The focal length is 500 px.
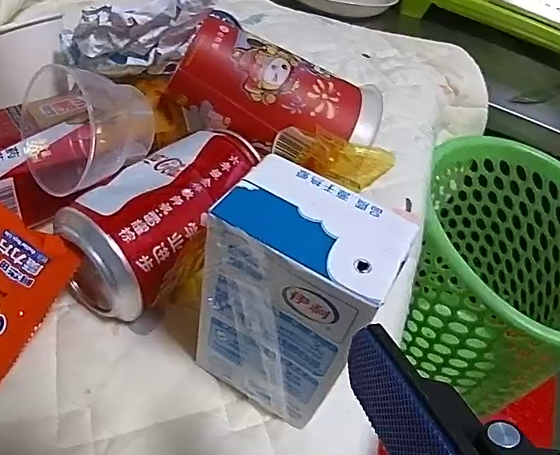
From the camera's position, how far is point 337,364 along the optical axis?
17.2cm

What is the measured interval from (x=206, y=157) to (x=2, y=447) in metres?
0.173

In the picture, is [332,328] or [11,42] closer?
[332,328]

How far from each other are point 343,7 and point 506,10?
0.252 m

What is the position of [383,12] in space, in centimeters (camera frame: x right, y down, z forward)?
(16.7, -30.7, 67.6)

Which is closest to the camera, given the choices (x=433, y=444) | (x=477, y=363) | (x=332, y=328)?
(x=433, y=444)

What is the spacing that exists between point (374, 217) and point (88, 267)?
0.125 meters

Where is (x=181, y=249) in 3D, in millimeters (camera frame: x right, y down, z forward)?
(-45, 10, 224)

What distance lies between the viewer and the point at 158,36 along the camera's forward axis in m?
0.261

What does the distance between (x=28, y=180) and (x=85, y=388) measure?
114 millimetres

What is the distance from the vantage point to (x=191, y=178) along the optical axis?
0.239m

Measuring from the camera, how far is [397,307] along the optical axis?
0.286 metres

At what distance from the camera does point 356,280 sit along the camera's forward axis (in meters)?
0.150

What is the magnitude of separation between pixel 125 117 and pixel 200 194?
52mm

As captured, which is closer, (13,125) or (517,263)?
(13,125)

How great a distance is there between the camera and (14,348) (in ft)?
0.650

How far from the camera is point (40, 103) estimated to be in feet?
0.818

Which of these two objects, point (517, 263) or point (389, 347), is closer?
point (389, 347)

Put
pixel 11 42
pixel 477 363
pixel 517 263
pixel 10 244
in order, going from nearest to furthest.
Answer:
pixel 10 244
pixel 11 42
pixel 477 363
pixel 517 263

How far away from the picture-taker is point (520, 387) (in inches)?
16.46

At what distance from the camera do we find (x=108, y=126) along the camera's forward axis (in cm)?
21.7

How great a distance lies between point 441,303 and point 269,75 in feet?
0.846

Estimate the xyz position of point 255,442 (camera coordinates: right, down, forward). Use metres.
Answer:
(-0.007, 0.097, 0.210)
